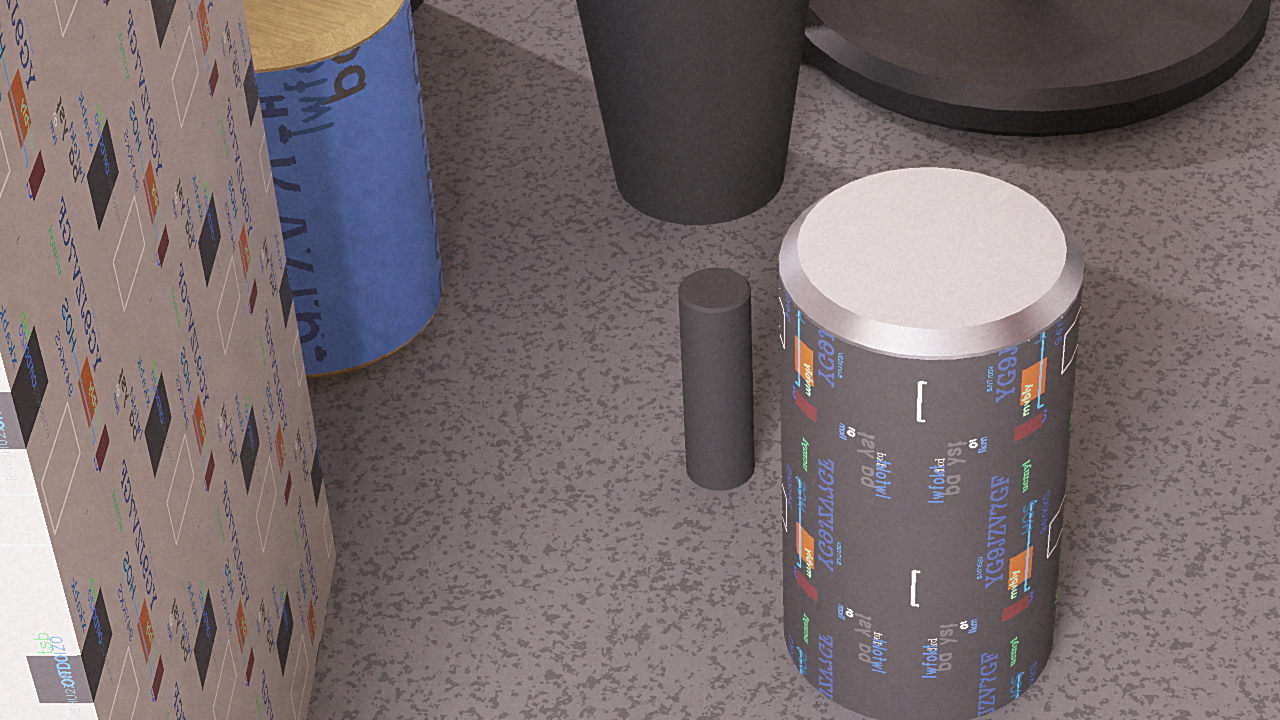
Next, the distance between the cylinder at (717,377) and the can at (925,440). A rough figure will do. 113 mm
What's farther from the viewpoint: the point at (730,375) or the can at (925,440)? the point at (730,375)
So how far away from us is the cylinder at (717,377) in this picture? A rough figure will do. 646 mm
